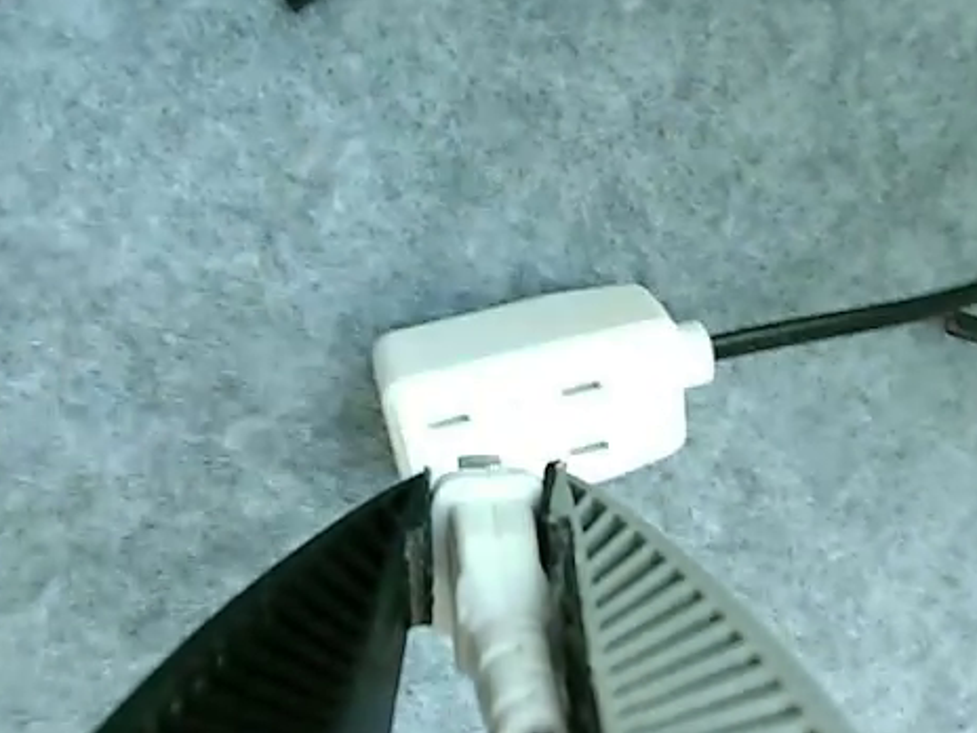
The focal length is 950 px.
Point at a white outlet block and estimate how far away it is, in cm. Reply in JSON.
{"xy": [540, 378], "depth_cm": 15.2}
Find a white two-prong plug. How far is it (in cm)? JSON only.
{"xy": [495, 590], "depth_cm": 11.3}
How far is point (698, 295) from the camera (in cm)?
17.5
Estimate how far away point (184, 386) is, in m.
0.16
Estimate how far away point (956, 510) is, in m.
0.21
